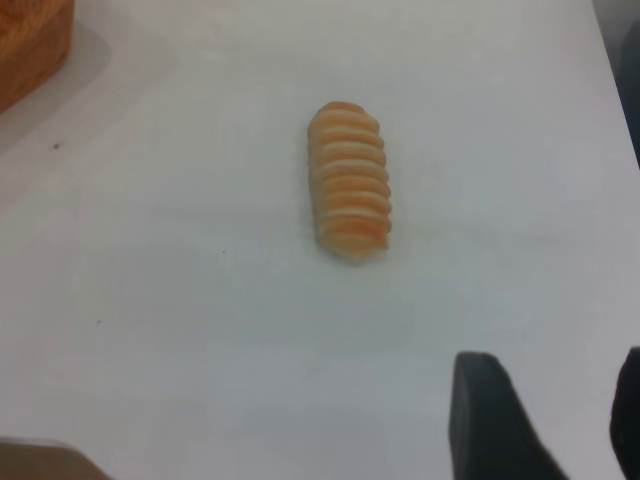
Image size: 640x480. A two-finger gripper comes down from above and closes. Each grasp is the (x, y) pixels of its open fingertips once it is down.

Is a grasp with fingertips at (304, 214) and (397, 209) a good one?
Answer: Yes

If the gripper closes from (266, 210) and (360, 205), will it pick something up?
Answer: No

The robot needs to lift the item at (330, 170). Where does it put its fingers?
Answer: [[296, 185], [398, 183]]

